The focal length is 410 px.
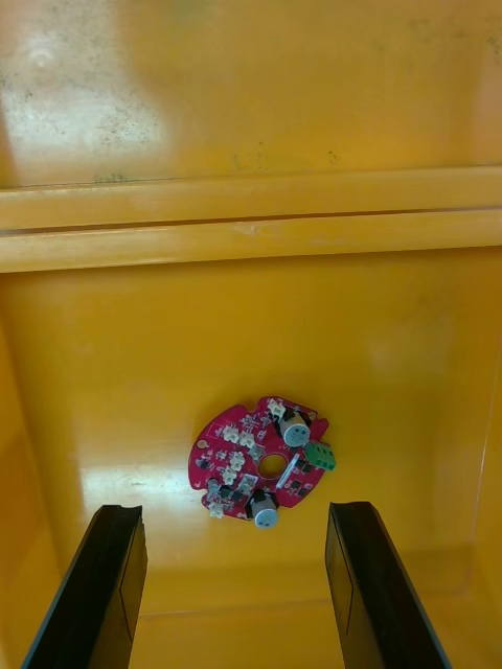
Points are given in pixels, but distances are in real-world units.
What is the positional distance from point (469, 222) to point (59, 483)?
279 mm

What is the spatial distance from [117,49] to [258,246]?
129 mm

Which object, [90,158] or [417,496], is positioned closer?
[90,158]

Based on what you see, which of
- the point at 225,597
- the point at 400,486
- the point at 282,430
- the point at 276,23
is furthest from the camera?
the point at 225,597

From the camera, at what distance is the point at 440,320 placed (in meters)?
0.25

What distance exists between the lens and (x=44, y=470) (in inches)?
10.46

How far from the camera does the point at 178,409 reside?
25.7 cm

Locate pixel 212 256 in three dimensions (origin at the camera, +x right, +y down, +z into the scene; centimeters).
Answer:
(-1.1, -2.8, 16.8)

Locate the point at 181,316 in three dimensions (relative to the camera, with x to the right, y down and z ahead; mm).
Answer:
(-35, -5, 239)

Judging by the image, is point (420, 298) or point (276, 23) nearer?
point (276, 23)

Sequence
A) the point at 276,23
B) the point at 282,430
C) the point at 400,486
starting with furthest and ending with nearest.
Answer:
1. the point at 400,486
2. the point at 282,430
3. the point at 276,23

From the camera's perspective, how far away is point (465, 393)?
26.2 centimetres

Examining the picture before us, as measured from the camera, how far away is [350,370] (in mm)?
254

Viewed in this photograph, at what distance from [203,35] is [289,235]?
118 millimetres

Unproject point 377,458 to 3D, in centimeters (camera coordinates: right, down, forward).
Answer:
(9.1, 9.0, 27.4)

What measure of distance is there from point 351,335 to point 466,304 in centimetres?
7.1

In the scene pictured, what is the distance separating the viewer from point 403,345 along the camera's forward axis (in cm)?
25.1

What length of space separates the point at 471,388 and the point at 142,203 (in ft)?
0.75

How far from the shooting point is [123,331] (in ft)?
0.79

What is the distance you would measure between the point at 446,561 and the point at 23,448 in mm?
308

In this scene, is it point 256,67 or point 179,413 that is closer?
point 256,67

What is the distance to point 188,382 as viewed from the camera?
0.25 metres

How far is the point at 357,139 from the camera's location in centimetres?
21.7
